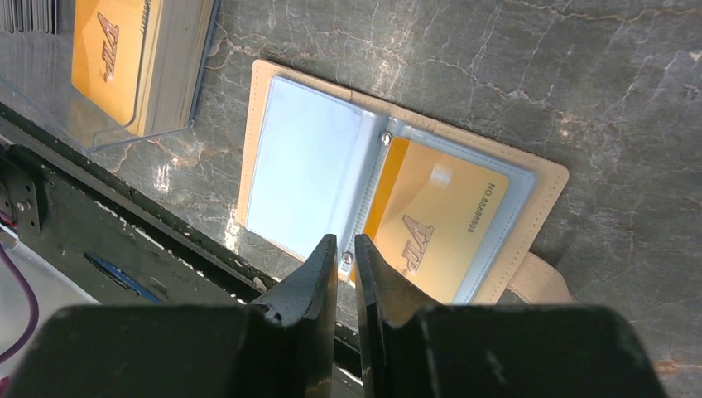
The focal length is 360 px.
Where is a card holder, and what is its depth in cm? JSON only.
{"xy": [315, 151], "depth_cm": 18.5}
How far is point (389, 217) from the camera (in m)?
0.179
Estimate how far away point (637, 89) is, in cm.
12.9
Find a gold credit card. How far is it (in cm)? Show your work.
Location: (439, 194)
Edges: (373, 201), (480, 241)
Size in pixels = √((480 - 373)² + (241 - 201)²) = 114 px
Actual size ≈ 5.4 cm
Distance from the camera = focal length × actual size / size in pixels = 360 × 5.4 / 114 = 17.1 cm
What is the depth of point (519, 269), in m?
0.167
